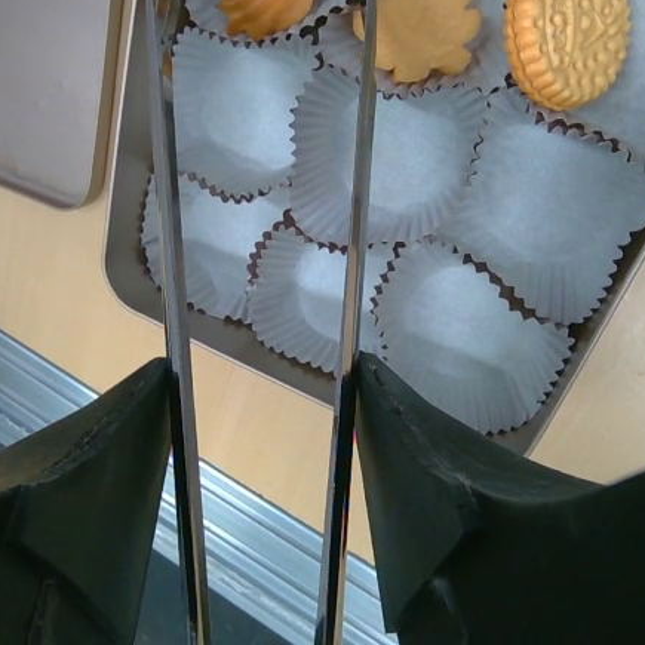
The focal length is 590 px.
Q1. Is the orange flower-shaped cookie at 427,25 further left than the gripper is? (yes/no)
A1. no

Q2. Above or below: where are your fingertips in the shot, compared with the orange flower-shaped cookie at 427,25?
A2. below

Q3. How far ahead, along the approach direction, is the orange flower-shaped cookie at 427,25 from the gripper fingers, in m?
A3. 0.121

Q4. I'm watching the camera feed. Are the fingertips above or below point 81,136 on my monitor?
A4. below

